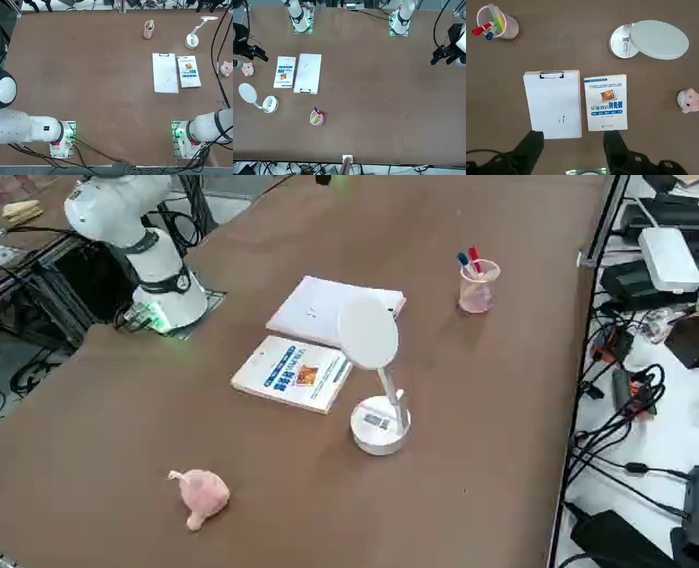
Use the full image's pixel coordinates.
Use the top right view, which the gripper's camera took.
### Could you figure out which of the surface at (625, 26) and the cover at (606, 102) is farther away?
I'd go with the cover at (606, 102).

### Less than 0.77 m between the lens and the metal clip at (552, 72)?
Yep

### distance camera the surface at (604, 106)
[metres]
About 0.594 m.

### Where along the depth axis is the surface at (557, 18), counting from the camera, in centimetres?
Around 51.7 cm.

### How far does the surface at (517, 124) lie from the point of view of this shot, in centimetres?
The surface at (517, 124) sits about 62.6 cm away.

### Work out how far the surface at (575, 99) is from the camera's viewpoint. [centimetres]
Maybe 59.1 cm.

